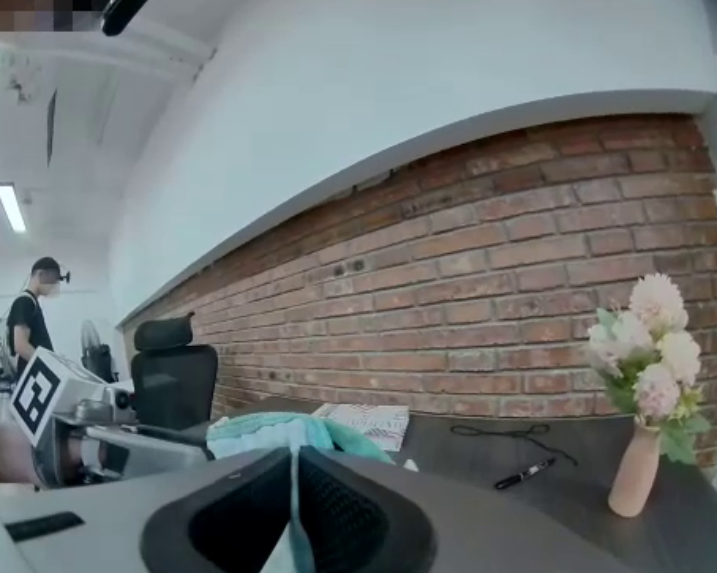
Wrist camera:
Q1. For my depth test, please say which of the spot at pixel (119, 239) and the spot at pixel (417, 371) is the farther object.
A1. the spot at pixel (119, 239)

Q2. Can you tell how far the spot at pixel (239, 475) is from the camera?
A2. 6 centimeters

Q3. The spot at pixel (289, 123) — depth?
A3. 70 centimeters

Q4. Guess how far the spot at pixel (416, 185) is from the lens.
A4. 66 centimeters

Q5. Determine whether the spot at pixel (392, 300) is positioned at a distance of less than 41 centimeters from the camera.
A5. no

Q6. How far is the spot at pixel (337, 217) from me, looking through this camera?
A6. 78 centimeters

